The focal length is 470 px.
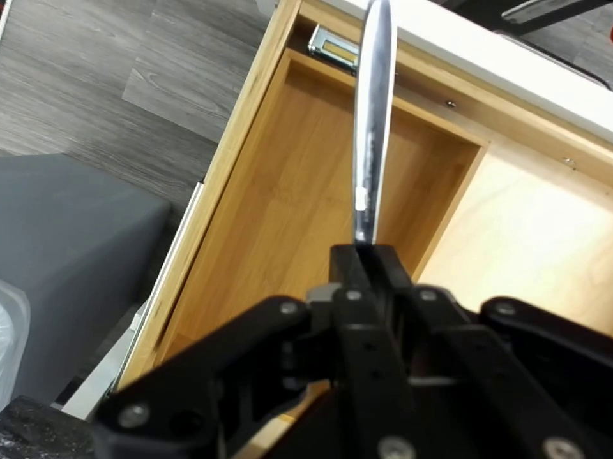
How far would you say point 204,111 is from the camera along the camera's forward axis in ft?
3.559

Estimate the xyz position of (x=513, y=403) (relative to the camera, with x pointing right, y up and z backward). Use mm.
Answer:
(35, -30, -82)

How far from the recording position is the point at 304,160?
37.5 centimetres

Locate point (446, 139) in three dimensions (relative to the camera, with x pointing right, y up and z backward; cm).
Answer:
(10.5, 6.8, -36.1)

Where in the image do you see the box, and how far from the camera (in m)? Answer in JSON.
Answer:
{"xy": [284, 191], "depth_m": 0.382}

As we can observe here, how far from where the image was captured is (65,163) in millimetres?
1011

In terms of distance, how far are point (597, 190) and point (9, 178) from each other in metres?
0.828

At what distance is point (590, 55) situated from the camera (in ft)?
3.566

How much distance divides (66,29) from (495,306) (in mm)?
1184

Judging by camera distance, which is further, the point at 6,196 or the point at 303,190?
the point at 6,196

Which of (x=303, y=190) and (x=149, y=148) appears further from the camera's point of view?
(x=149, y=148)

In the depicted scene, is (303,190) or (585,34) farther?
(585,34)

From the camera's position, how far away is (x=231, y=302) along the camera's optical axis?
0.406 metres

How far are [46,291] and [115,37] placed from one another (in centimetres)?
74.2

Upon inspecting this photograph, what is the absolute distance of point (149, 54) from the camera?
1052 millimetres

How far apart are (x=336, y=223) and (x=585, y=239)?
211mm

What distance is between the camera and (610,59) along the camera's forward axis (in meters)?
1.090

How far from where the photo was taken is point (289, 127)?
14.42 inches
